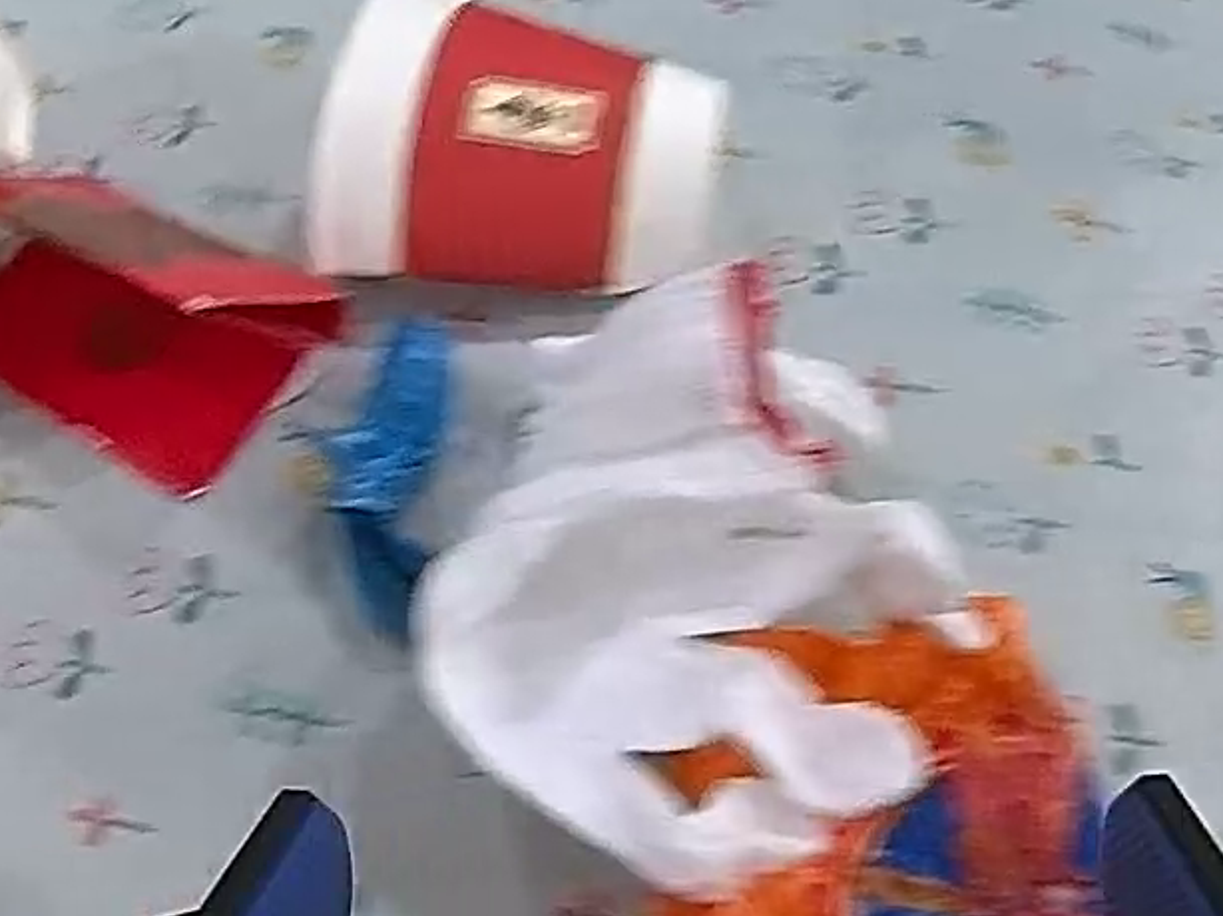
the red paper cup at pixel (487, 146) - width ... 0.09 metres
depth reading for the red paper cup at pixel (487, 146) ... 0.26 metres
